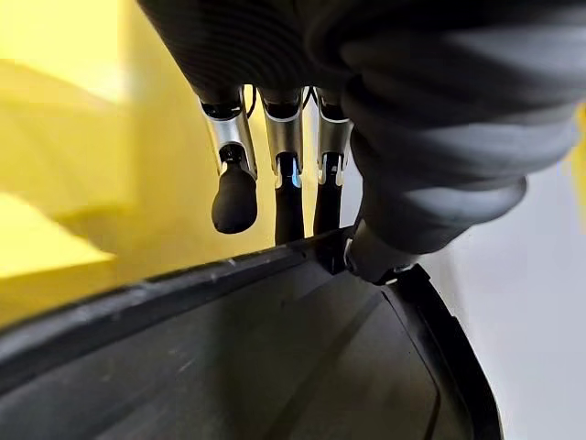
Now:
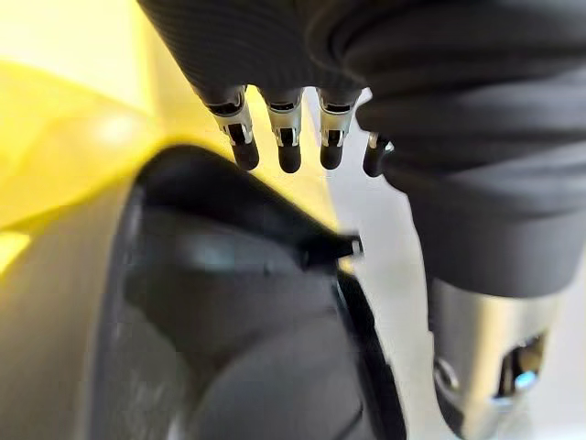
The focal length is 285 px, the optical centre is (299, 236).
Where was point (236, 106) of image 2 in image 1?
on the gripper
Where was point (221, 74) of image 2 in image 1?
on the gripper
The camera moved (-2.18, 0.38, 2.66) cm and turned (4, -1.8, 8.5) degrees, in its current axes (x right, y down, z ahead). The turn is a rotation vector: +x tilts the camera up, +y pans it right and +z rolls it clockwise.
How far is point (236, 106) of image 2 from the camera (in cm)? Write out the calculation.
Same point in image 1: it moves with the camera, so can't triangulate
Depth by eye ≈ 12.1 cm
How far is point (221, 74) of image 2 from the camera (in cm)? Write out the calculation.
Same point in image 1: it moves with the camera, so can't triangulate
Depth by eye ≈ 8.8 cm
